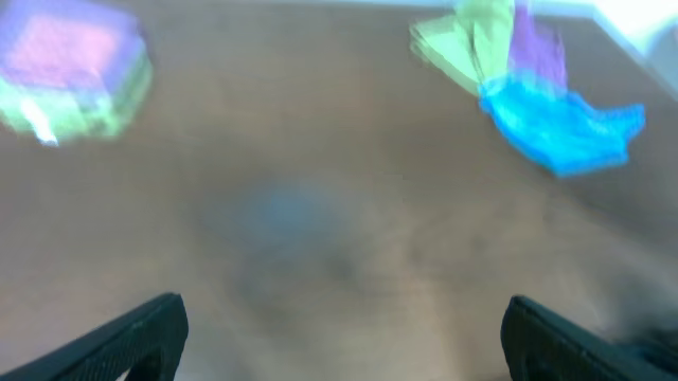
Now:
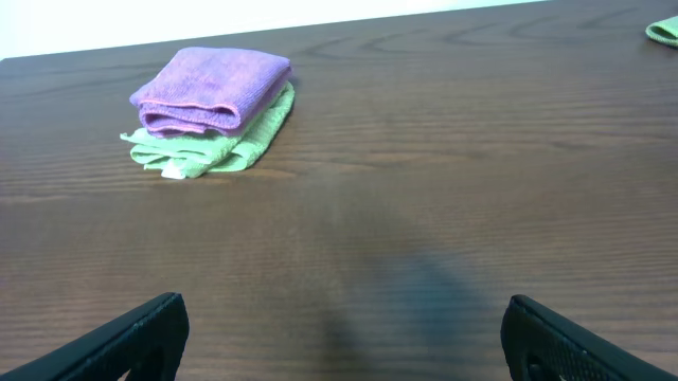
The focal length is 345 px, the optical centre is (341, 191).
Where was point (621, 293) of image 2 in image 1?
[345, 212]
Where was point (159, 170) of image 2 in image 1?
[32, 132]
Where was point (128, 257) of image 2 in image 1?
[25, 206]
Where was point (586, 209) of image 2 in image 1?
[341, 167]
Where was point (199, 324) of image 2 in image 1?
[99, 245]
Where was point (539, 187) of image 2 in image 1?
[320, 154]
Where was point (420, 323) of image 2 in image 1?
[241, 233]
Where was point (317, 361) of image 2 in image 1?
[181, 257]
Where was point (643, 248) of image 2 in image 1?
[362, 188]
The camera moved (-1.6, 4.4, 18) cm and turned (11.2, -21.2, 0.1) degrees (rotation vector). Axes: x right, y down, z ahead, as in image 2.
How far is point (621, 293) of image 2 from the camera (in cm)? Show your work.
Same point in image 1: (345, 212)
Lens distortion: small
Without the rotation = (345, 212) rotated by (-11.2, 21.2, -0.1) degrees = (482, 287)
Disparity in x = 482 - 621 = -139 px
Pixels from centre = 482 - 341 = 141 px
Depth = (focal length * move right - pixels from centre * move ahead) / disparity = (345 * (-1.6) - 141 * 18) / (-139) = (-552 - 2538) / (-139) = -3090 / (-139) = 22.2 cm
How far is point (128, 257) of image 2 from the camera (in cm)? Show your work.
Same point in image 1: (25, 206)
Lens distortion: small
Without the rotation = (25, 206) rotated by (-11.2, 21.2, -0.1) degrees = (202, 265)
Disparity in x = 202 - 128 = 74 px
Pixels from centre = 202 - 341 = -139 px
Depth = (focal length * move right - pixels from centre * move ahead) / disparity = (345 * (-1.6) - (-139) * 18) / 74 = (-552 - (-2502)) / 74 = 1950 / 74 = 26.4 cm
